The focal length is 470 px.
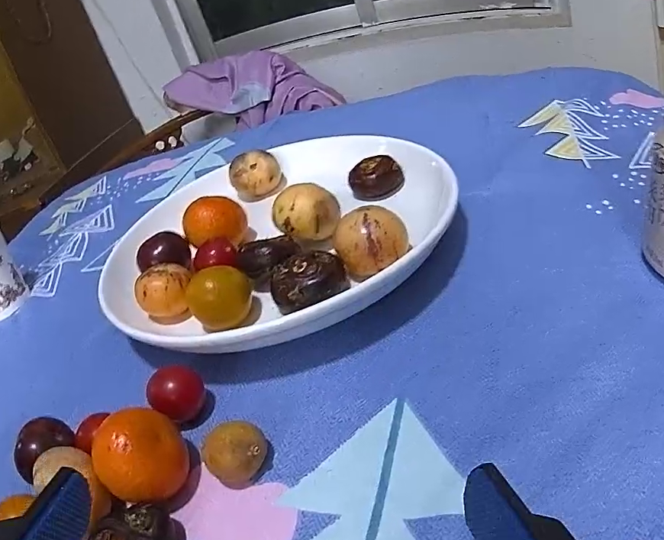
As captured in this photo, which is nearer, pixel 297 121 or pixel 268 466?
pixel 268 466

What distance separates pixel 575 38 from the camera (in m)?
1.110

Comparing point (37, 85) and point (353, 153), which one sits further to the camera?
point (37, 85)

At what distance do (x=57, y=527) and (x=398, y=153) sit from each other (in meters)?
0.344

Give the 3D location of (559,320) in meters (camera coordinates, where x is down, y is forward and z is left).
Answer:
(0.023, 0.229, -0.121)

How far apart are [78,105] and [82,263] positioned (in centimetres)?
101.0

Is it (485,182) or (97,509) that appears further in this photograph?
(485,182)

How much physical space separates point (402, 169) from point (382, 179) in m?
0.022

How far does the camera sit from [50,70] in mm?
1065

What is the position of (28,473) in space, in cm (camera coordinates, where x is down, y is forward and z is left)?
(10.2, 18.9, 15.7)

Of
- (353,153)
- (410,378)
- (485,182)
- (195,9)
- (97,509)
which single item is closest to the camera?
(97,509)

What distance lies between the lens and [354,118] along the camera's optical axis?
522 millimetres

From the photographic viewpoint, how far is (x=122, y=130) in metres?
1.368

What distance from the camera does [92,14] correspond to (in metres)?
1.223

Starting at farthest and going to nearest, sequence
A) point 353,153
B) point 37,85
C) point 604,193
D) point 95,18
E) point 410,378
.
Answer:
point 95,18, point 37,85, point 353,153, point 604,193, point 410,378

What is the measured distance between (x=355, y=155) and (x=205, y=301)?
0.205m

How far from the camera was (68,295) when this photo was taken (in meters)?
0.390

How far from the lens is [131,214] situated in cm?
49.0

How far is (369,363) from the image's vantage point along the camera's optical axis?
0.774 feet

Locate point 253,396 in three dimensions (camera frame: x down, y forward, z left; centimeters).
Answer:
(6.6, 23.7, 4.1)

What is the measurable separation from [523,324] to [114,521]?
8.69 inches

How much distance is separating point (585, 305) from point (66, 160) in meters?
1.286

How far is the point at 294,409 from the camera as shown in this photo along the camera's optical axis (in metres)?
0.223
